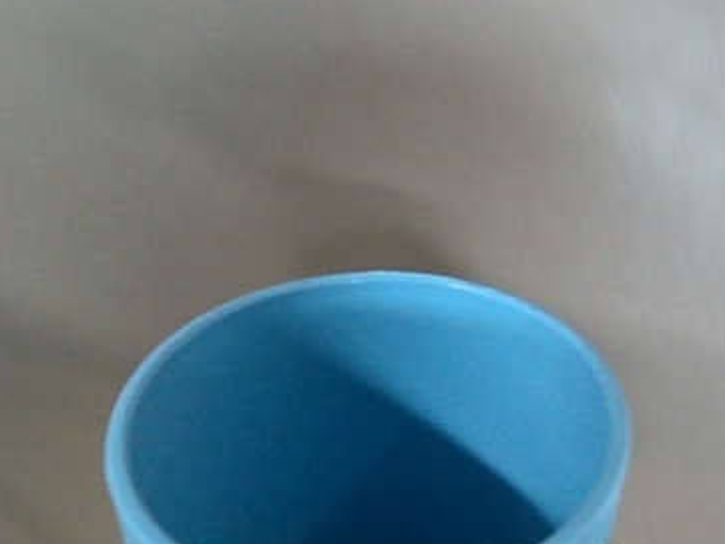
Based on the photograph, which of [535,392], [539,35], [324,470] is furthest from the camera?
[539,35]

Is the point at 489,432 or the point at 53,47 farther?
the point at 53,47

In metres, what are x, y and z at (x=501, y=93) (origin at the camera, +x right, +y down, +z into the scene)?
(0.035, -0.045, 0.195)

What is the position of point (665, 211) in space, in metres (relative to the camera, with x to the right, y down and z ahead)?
(0.078, -0.016, 0.194)

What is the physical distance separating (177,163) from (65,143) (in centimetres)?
3.3

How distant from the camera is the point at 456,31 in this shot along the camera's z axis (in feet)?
0.636

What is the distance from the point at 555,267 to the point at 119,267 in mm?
123

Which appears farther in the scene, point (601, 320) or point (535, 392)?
point (601, 320)

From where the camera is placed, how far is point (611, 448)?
0.363 ft

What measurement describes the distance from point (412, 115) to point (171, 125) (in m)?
0.066

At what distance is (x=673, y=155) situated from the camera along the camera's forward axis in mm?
190

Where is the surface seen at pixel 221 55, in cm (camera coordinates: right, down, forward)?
(-3.6, -5.7, 20.8)

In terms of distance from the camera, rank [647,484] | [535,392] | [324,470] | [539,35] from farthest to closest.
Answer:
1. [647,484]
2. [539,35]
3. [324,470]
4. [535,392]

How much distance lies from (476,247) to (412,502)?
7.1cm

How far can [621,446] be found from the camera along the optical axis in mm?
110

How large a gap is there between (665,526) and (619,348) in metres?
0.056

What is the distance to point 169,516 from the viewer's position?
5.30 inches

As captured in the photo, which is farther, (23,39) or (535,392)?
(23,39)

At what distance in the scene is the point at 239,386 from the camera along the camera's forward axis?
146 millimetres

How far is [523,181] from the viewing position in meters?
0.200

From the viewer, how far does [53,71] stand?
0.717ft

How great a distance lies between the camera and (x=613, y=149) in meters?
0.193

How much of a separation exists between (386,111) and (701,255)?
0.090 meters
